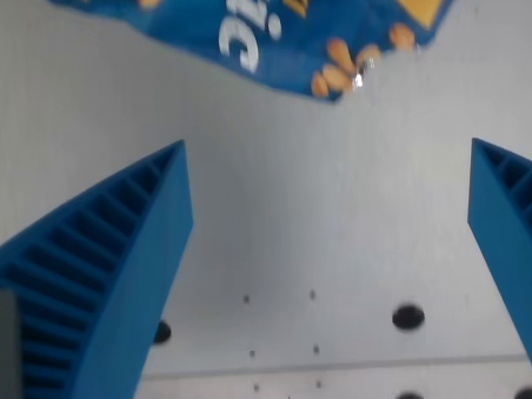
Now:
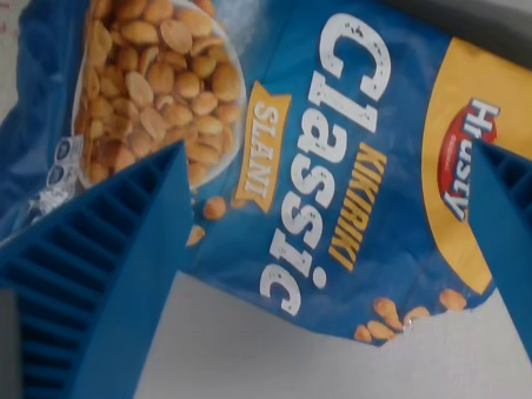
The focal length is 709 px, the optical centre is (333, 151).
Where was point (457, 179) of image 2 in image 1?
out of view
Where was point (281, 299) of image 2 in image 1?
[240, 53]
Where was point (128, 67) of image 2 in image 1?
out of view
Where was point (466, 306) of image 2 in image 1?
[414, 41]
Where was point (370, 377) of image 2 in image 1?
[335, 152]
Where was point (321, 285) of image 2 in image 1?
[277, 34]
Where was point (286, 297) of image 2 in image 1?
[244, 50]
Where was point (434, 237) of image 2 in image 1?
out of view
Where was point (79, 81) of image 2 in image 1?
out of view
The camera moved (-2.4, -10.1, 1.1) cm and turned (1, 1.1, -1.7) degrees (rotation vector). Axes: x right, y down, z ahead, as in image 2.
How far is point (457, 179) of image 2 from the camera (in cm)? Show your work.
Match in image 1: out of view, so can't triangulate
Depth by eye ~ 27.1 cm
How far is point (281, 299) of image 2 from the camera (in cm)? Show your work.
Match in image 1: (240, 53)
Lens distortion: small
Without the rotation = (240, 53) rotated by (-1, -1.1, 1.7) degrees = (229, 62)
Disparity in y = 62 - 299 = -237 px
Pixels from centre = 62 - 151 = -89 px
Depth = (focal length * move down - pixels from centre * move ahead) / disparity = (709 * (-10.1) - (-89) * 1.1) / (-237) = (-7160.9 - (-97.9)) / (-237) = -7063 / (-237) = 29.8 cm
